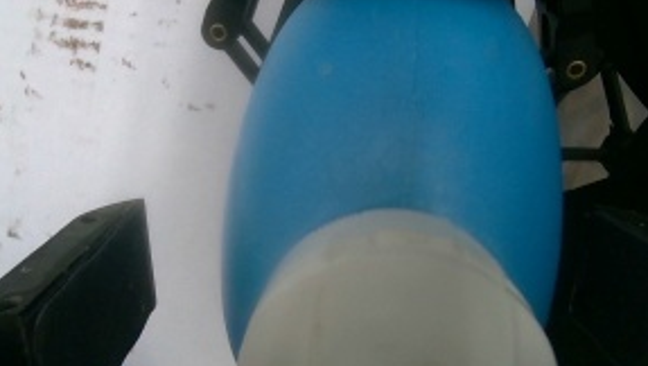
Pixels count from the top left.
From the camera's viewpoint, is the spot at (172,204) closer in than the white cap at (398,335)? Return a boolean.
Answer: false
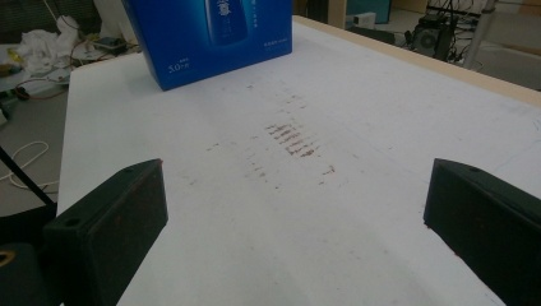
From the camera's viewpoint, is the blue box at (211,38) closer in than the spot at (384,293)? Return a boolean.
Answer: false
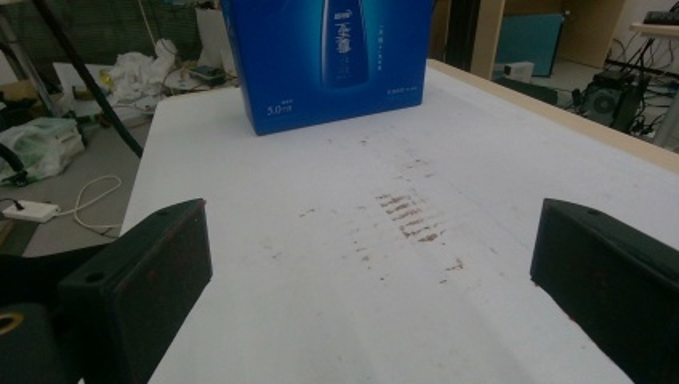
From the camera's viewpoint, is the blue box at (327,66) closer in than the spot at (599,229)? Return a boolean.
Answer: false
